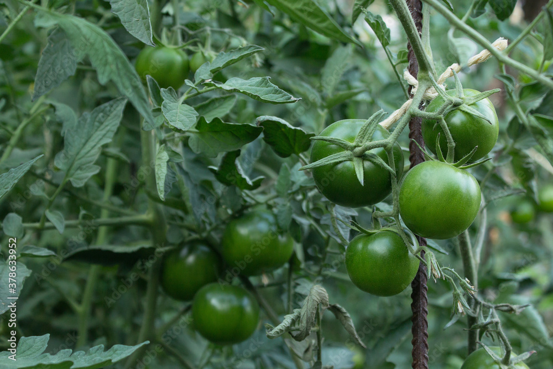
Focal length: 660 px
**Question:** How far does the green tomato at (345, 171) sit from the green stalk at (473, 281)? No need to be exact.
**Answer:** 19 centimetres

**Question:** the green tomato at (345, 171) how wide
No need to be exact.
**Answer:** 6 centimetres

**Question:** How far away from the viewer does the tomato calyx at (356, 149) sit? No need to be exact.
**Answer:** 43 centimetres

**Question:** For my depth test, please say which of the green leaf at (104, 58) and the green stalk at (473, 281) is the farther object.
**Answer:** the green stalk

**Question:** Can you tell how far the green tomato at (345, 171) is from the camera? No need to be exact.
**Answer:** 44 centimetres

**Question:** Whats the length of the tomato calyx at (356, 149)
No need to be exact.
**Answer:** 6 centimetres

